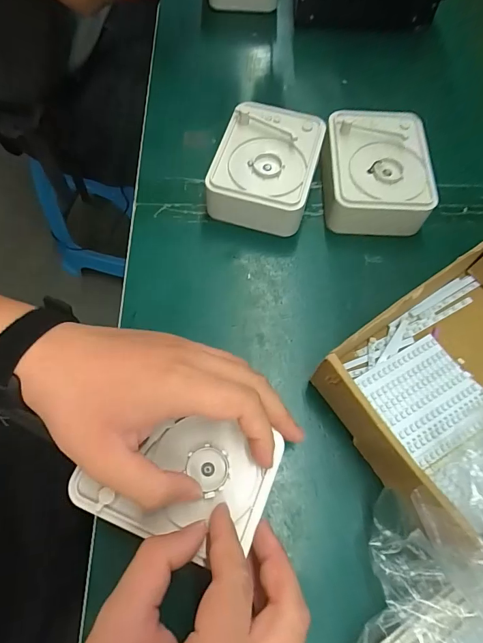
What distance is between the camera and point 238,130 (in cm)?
38.7

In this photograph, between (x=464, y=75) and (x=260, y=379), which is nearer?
(x=260, y=379)

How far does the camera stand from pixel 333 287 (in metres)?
0.371

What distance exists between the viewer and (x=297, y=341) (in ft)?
1.139

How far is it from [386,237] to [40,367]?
0.330 m

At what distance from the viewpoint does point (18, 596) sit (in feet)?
1.052

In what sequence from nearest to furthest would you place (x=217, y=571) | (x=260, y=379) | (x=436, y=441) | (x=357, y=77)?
1. (x=217, y=571)
2. (x=260, y=379)
3. (x=436, y=441)
4. (x=357, y=77)

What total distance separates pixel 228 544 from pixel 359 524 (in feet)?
0.413

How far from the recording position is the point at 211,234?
392mm

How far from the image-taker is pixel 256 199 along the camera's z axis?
0.358 meters

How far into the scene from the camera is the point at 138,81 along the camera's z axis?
61.7 centimetres

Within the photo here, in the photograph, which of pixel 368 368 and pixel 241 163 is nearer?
pixel 368 368

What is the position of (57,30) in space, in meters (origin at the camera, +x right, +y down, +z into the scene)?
(-0.262, -0.416, 0.550)

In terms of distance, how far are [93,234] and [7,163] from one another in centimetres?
54.0

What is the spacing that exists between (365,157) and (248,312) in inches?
7.52

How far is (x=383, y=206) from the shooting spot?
0.356 metres

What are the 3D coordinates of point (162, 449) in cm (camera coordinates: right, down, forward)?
(-5.6, 9.1, 27.5)

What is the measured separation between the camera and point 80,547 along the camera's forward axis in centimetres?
36.1

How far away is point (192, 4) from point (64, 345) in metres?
0.538

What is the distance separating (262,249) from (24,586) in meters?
0.366

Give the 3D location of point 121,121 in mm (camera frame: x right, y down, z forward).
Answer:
(-201, -334, 644)

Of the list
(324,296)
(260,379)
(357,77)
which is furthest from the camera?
(357,77)

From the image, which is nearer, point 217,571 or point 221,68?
point 217,571
